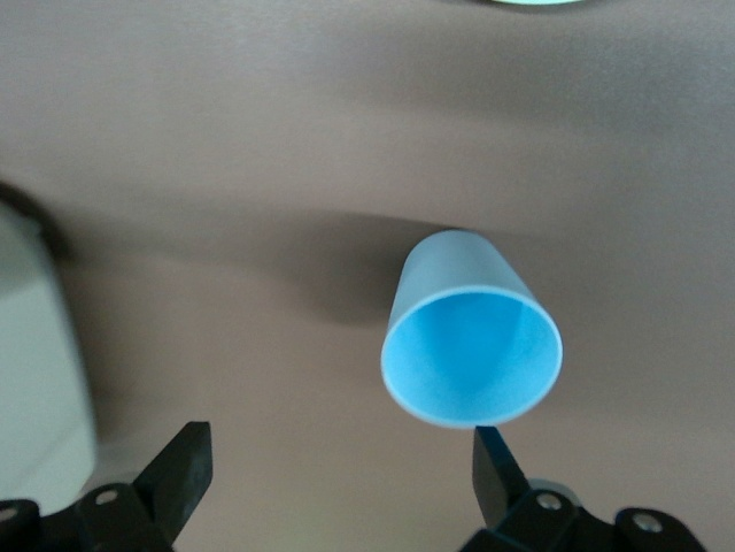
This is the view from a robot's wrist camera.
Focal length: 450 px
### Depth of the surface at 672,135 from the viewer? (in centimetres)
21.5 centimetres.

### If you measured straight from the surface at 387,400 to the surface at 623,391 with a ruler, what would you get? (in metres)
0.158 metres.

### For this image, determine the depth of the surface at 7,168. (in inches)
9.6 inches.

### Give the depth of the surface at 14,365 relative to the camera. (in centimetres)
23.7 centimetres.

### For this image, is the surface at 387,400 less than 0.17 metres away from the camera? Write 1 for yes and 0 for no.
0

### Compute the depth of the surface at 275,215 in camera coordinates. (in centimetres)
24.8 centimetres.

